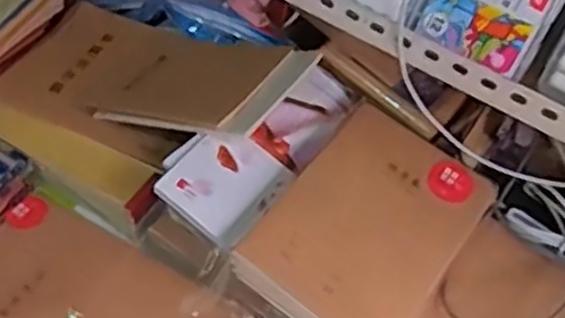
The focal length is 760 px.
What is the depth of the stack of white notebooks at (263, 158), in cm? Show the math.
Edge pixels: (321, 67), (184, 220)
Actual size ~ 19.3 cm
Apparent size = sqrt((321 - 184)**2 + (220 - 67)**2) = 205 px
Distance = focal length * actual size / apparent size = 760 * 19.3 / 205 = 71.6 cm
